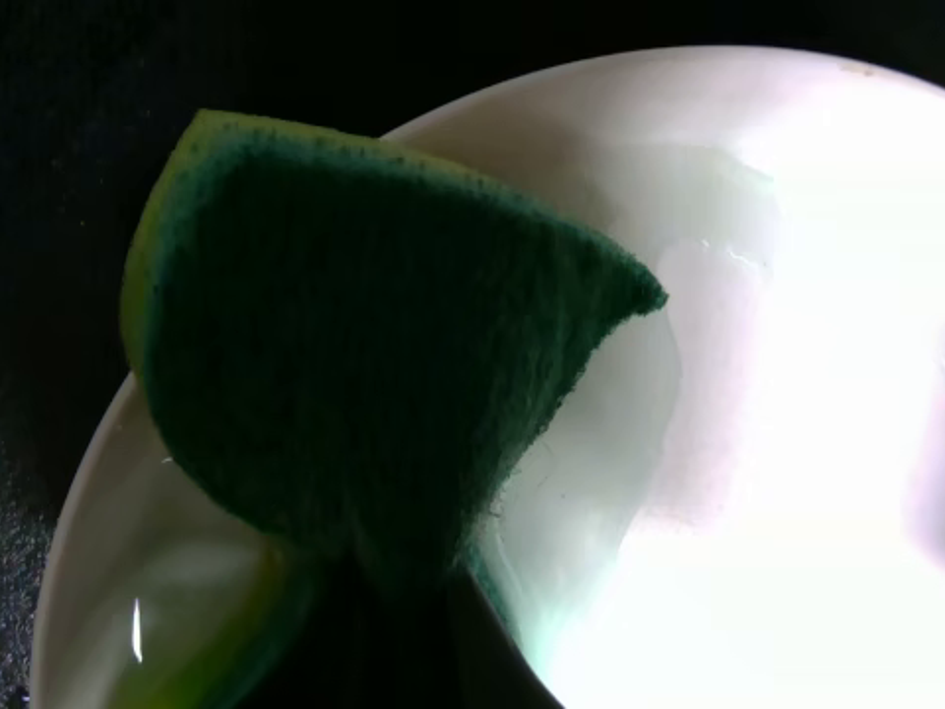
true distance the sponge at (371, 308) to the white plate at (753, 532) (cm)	8.2
